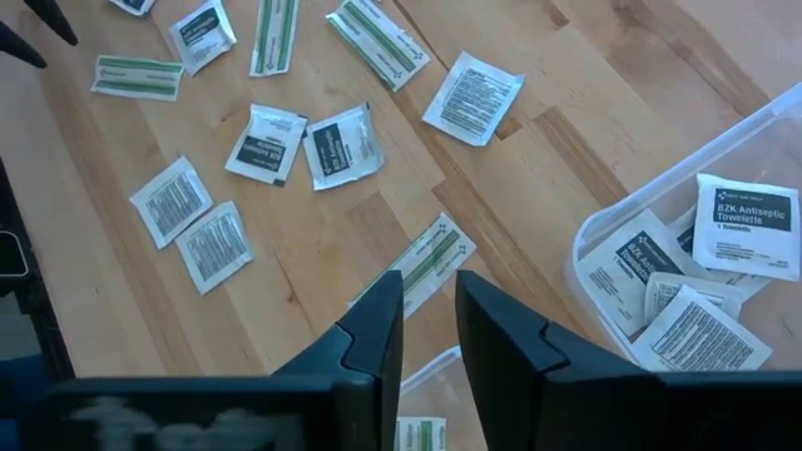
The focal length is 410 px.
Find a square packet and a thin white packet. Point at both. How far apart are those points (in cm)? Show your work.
Square packet: at (266, 148), depth ≈ 30.7 cm
Thin white packet: at (171, 201), depth ≈ 31.8 cm
Gap across the image ≈ 8.8 cm
Depth gap = 31.8 − 30.7 = 1.1 cm
Straight-line distance = √(gap across the image² + depth gap²) = √(8.8² + 1.1²) = 8.9 cm
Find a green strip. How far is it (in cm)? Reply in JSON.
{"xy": [396, 51], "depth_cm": 30.0}
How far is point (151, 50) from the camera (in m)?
0.351
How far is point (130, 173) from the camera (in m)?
0.332
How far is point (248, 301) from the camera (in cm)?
29.1
